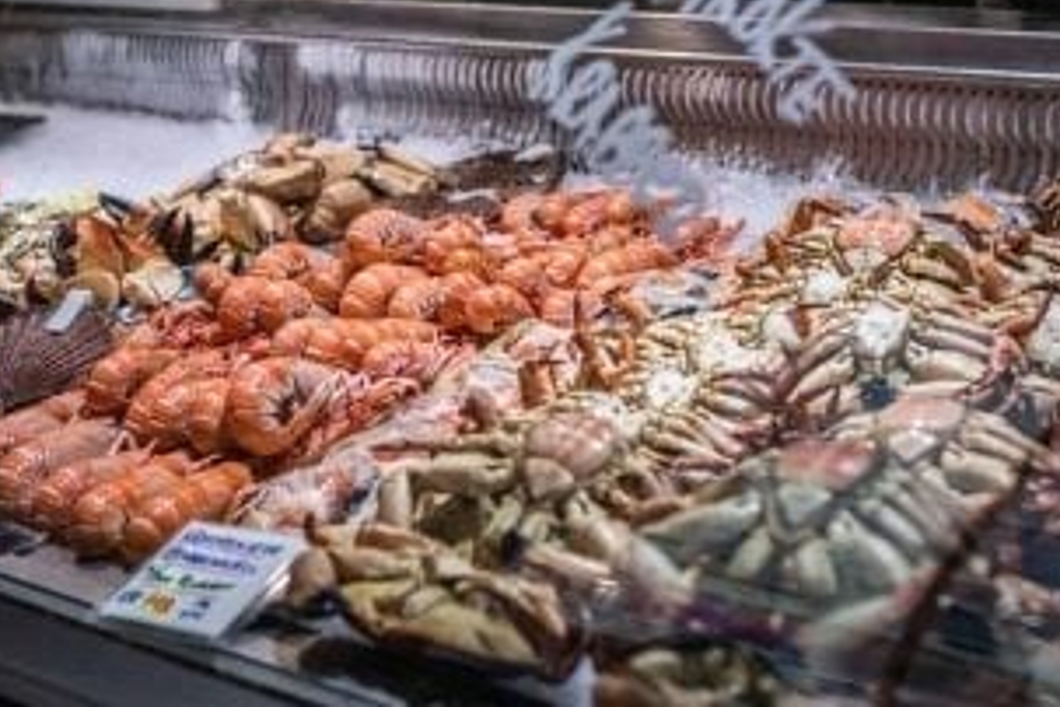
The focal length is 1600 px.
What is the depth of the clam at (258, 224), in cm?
290.8
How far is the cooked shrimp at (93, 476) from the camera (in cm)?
199.3
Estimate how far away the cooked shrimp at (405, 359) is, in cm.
231.1
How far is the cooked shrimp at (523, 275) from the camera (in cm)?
254.9
